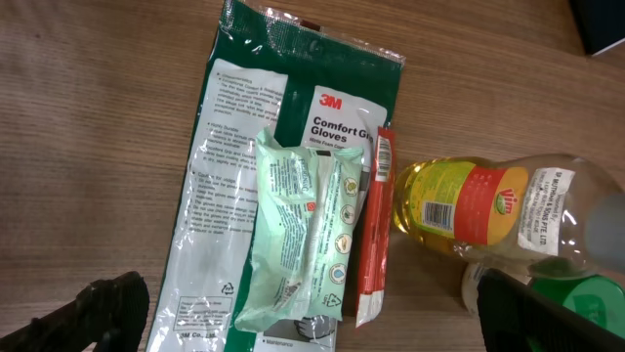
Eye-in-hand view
Decreasing the gripper's distance from the yellow oil bottle requires a lateral move to the right.
To place the thin red sachet at the yellow oil bottle, the robot would have to move it horizontally to the right in the image.
The pale green wipes packet, when compared with the yellow oil bottle in the photo, sits on the left.
